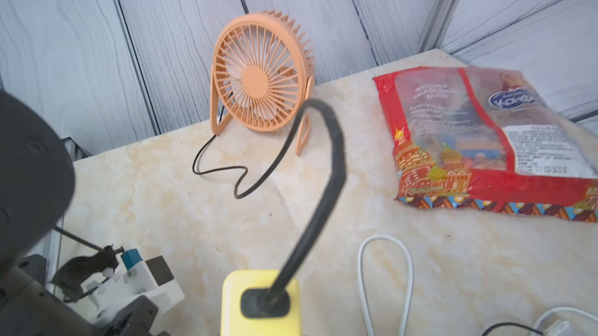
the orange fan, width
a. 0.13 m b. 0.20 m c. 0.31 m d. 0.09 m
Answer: a.
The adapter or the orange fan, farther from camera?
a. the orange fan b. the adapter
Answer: a.
